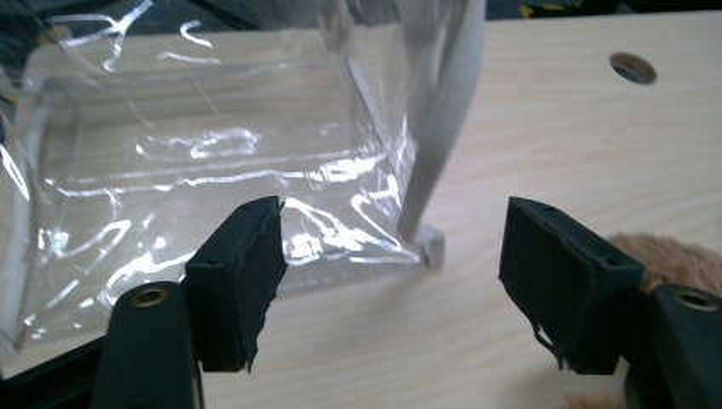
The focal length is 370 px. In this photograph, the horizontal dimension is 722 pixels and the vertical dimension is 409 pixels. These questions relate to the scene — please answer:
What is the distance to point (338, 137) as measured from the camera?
288 mm

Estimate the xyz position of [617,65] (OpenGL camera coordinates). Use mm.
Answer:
(270, 147, -387)

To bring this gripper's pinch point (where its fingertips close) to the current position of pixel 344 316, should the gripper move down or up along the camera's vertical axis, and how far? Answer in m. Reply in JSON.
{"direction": "down", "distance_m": 0.059}

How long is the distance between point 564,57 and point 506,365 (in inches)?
12.55

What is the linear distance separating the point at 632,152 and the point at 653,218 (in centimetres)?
6.7

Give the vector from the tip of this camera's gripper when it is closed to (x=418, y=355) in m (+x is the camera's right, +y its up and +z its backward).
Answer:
(0.024, -0.080, -0.101)

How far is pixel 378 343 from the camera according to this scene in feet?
0.707

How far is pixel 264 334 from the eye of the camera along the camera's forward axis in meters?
0.211

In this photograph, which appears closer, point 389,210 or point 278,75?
point 389,210

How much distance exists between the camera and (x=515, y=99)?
1.102ft

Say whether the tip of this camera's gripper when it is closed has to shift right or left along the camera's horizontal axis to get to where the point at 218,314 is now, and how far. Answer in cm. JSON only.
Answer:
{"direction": "left", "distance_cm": 3.6}

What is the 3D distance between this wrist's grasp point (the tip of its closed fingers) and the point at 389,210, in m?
0.148

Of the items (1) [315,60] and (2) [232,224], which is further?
(1) [315,60]

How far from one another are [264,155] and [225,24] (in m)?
0.159

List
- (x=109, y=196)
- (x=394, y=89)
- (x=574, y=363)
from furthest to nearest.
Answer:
1. (x=394, y=89)
2. (x=109, y=196)
3. (x=574, y=363)

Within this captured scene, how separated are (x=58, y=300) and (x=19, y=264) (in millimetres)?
35

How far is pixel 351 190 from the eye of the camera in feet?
0.872

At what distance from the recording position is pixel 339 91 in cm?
31.4

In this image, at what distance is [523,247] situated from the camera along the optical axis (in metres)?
0.089

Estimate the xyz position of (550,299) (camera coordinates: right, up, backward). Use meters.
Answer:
(0.041, -0.020, -0.079)

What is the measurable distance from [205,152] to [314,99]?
9.7 centimetres

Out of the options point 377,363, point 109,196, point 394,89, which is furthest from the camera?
point 394,89

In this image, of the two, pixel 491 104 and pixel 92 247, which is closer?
pixel 92 247

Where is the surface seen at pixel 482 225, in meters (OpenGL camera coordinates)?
(0.087, -0.015, -0.264)

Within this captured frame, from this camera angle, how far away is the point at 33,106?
0.885 ft

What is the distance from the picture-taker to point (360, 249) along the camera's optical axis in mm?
244

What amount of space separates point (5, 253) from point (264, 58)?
227 millimetres
